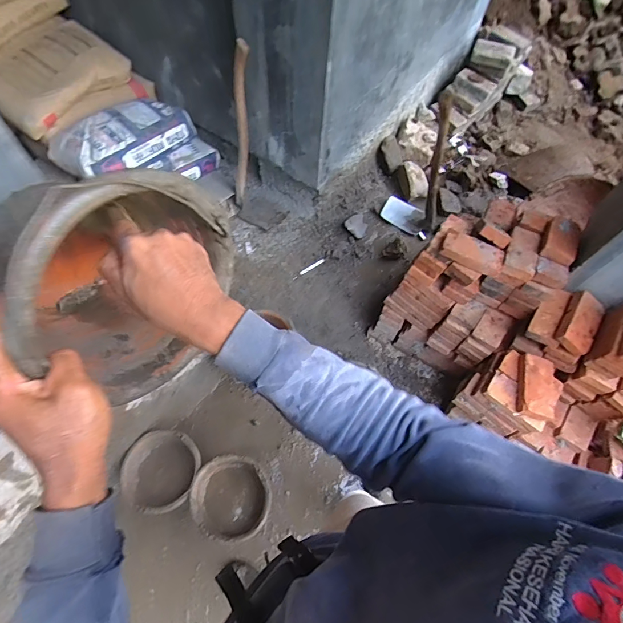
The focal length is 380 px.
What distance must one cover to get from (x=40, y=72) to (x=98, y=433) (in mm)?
2041

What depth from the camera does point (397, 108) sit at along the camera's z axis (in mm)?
2039

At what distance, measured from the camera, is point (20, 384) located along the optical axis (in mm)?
292

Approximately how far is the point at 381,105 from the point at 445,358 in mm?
1222

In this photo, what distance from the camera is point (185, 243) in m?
0.36

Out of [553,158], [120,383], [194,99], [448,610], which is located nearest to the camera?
[448,610]

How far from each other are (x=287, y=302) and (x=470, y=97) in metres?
1.76

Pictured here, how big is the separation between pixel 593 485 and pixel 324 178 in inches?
61.58

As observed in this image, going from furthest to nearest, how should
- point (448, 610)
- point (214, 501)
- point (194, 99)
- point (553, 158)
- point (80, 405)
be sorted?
point (553, 158), point (194, 99), point (214, 501), point (80, 405), point (448, 610)

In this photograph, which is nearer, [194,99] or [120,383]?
[120,383]

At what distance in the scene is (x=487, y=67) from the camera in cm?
201.5

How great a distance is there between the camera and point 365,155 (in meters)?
1.99

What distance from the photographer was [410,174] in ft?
6.65

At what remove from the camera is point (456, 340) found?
133.6 centimetres

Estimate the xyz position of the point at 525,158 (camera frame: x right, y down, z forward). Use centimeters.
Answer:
(120.3, -85.7, 214.0)

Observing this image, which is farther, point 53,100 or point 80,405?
point 53,100

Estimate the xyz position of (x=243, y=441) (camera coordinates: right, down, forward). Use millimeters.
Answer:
(-266, 512, 1497)

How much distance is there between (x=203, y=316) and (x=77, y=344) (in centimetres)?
19.3

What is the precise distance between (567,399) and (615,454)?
21.6cm

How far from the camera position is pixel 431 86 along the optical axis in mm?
2312

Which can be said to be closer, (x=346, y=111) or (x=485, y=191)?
(x=346, y=111)

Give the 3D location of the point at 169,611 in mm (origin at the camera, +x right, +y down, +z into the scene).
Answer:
(-462, 972, 1236)

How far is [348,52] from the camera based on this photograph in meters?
1.29
